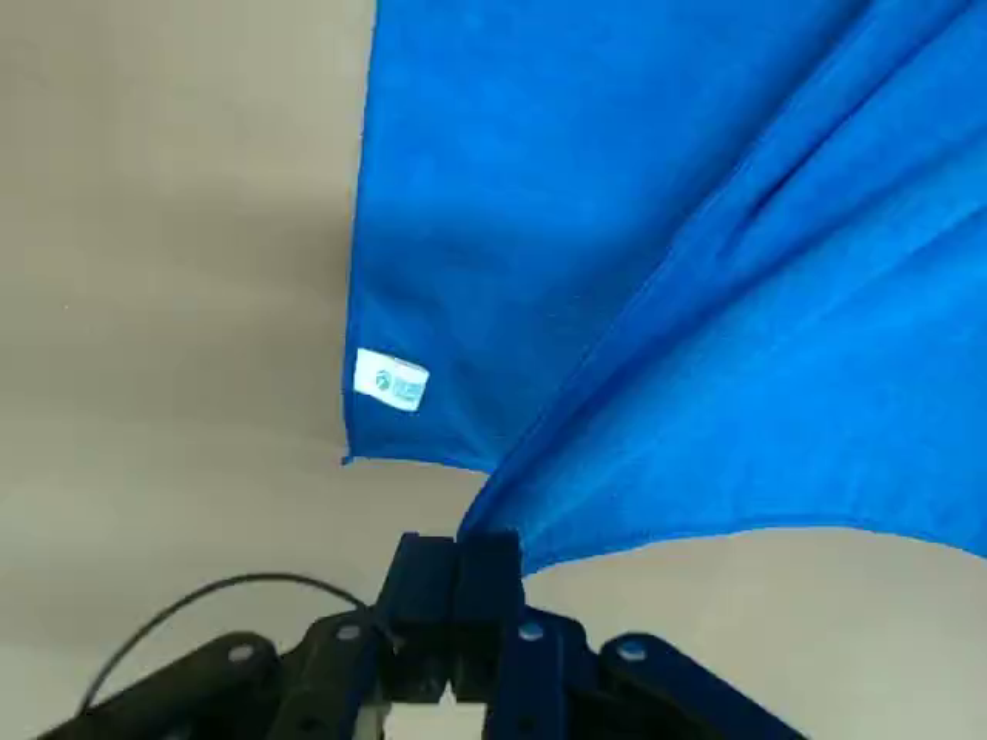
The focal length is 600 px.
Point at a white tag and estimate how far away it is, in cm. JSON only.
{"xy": [389, 381], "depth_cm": 28.2}
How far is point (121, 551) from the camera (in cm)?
32.4
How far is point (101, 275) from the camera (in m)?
0.264
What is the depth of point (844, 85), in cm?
22.7
